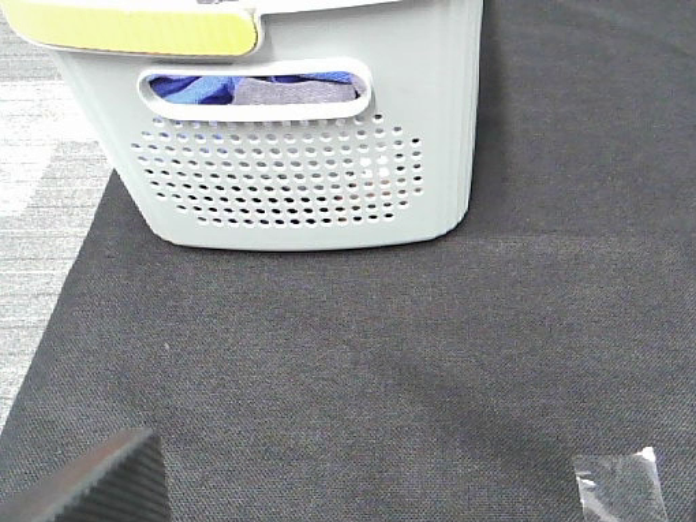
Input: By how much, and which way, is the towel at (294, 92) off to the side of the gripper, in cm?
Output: The off-center distance of the towel at (294, 92) from the gripper centerline is 7.4 centimetres left.
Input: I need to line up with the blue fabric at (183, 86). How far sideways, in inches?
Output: Measured left/right from the fingertips, the blue fabric at (183, 86) sits 5.2 inches left.
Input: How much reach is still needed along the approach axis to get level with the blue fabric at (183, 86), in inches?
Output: The along-axis distance from the fingertips to the blue fabric at (183, 86) works out to 11.3 inches.
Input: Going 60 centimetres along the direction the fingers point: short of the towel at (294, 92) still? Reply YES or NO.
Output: NO
